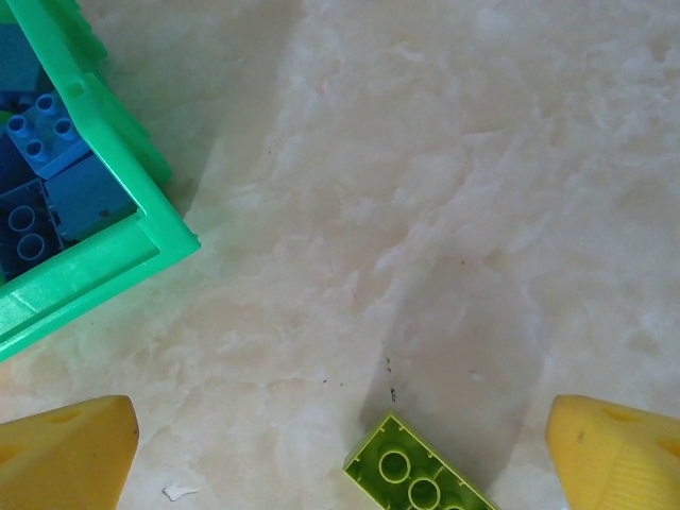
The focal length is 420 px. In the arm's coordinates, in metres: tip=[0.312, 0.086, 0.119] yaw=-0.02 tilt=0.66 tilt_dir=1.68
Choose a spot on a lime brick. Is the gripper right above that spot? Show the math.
Lime brick: pixel (420, 480)
Going straight down, the gripper lands at: (363, 379)
Offset right in the picture ≈ 0.024 m
Offset up in the picture ≈ -0.040 m
Picture right, in the arm's axes = (cos(yaw), sin(yaw)) = (cos(-0.02), sin(-0.02)) = (1.000, -0.020)
Picture up, in the arm's axes = (-sin(yaw), cos(yaw)) = (0.020, 1.000)
Move = offset right × picture right + offset up × picture up = 0.024 × (1.000, -0.020) + (-0.040) × (0.020, 1.000) = (0.023, -0.040) m
Target = tip + move = (0.312, 0.086) + (0.023, -0.040) = (0.335, 0.046) m
Length of the move = √(0.023² + (-0.040)²) = 0.046 m
Lined up (within 0.02 m)? 0.046 ≥ 0.02, so no
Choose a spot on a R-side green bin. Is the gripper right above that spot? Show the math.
R-side green bin: pixel (101, 271)
Going straight down, the gripper lands at: (363, 379)
Offset right in the picture ≈ -0.113 m
Offset up in the picture ≈ 0.049 m
Picture right, in the arm's axes = (cos(yaw), sin(yaw)) = (cos(-0.02), sin(-0.02)) = (1.000, -0.020)
Picture up, in the arm's axes = (-sin(yaw), cos(yaw)) = (0.020, 1.000)
Move = offset right × picture right + offset up × picture up = -0.113 × (1.000, -0.020) + 0.049 × (0.020, 1.000) = (-0.112, 0.051) m
Target = tip + move = (0.312, 0.086) + (-0.112, 0.051) = (0.200, 0.137) m
Length of the move = √((-0.112)² + 0.051²) = 0.123 m
Lined up (within 0.02 m)? 0.123 ≥ 0.02, so no
